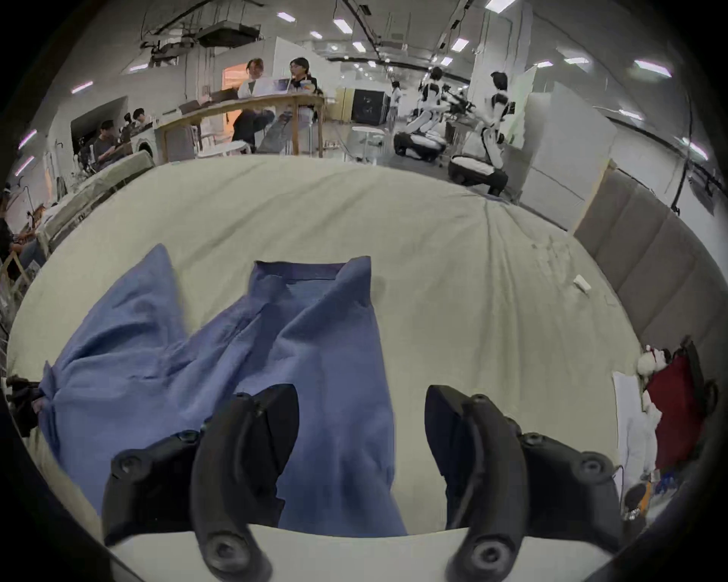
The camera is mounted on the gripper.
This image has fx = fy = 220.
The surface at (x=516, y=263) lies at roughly 32 cm from the camera.
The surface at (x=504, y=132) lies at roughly 174 cm from the camera.
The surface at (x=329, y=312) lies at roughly 19 cm from the camera.
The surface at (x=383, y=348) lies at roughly 19 cm from the camera.
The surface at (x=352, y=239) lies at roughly 30 cm from the camera.
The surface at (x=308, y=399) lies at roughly 15 cm from the camera.
